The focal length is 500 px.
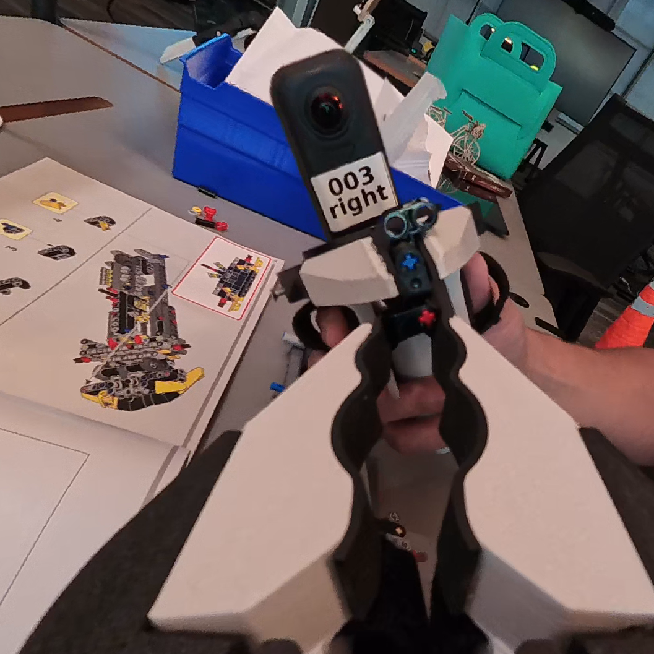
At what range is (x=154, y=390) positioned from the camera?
292 millimetres

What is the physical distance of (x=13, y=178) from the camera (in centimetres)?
41.1

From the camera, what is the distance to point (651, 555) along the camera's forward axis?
0.061 metres

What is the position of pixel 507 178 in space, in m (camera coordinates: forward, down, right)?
(1.394, -0.409, 0.523)

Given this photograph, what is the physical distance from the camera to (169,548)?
0.244ft

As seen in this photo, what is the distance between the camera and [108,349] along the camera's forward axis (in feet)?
0.999

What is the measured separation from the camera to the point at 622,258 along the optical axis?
3.763ft

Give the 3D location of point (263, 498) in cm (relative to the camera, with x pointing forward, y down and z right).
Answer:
(8.1, 2.8, -0.9)

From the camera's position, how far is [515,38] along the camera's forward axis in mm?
1260

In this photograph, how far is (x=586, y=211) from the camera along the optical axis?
50.49 inches

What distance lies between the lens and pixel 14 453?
19.9cm

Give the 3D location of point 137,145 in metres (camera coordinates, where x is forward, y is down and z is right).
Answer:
(0.556, -0.171, -0.175)
